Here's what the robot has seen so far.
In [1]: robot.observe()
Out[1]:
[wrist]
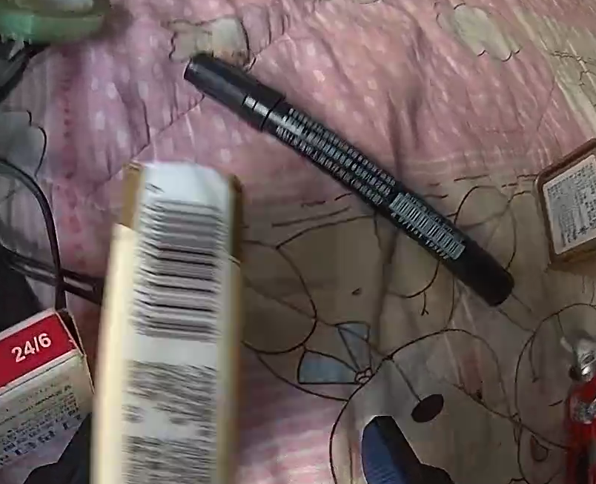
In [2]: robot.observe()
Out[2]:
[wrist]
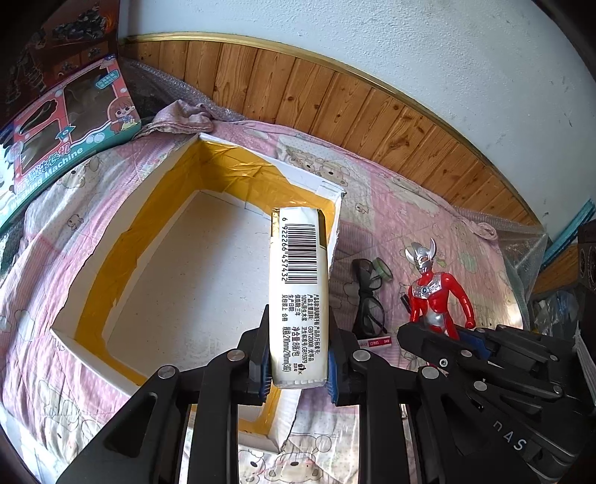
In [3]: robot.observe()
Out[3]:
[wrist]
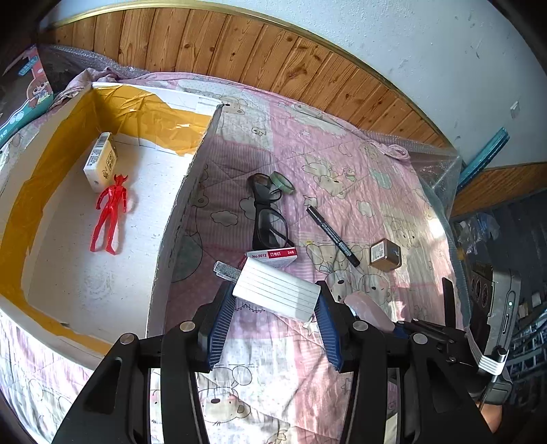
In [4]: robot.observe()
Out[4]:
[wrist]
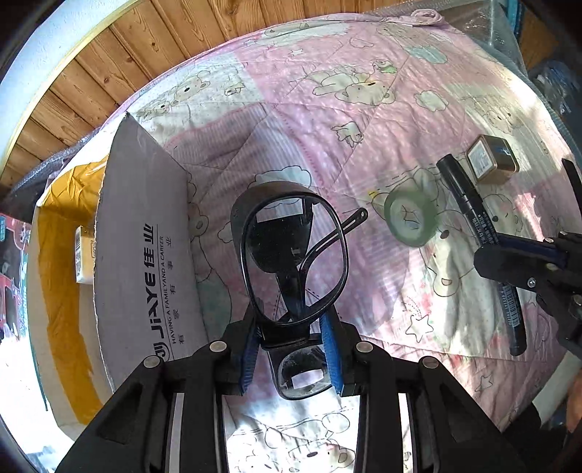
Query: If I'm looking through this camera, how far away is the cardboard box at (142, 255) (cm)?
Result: ~13.7 centimetres
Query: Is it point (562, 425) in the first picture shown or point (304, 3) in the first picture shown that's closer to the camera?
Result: point (562, 425) in the first picture shown
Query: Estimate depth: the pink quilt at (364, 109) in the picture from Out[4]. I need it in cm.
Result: ~23.0 centimetres
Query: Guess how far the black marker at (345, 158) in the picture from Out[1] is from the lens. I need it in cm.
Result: ~14.7 centimetres
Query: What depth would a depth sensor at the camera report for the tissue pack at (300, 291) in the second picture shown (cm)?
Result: ~8.8 centimetres
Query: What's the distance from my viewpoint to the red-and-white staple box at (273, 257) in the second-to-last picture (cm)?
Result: ~25.9 centimetres
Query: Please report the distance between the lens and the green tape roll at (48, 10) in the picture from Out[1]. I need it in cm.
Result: ~13.0 centimetres
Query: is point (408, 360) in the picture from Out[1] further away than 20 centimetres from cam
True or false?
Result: false
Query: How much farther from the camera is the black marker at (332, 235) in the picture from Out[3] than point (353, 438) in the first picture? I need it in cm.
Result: 22.5 centimetres
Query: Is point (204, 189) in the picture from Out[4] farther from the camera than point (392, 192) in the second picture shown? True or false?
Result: false
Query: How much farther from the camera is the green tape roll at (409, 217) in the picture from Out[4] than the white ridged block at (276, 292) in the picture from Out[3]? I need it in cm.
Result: 9.1 centimetres
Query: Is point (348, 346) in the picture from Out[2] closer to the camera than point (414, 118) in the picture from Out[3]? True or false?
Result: true
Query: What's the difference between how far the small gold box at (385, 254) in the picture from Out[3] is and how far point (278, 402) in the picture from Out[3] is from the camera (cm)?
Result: ~14.4 centimetres
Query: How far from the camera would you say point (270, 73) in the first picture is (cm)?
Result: ~16.6 centimetres
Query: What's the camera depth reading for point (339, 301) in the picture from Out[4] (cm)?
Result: ~18.7 centimetres
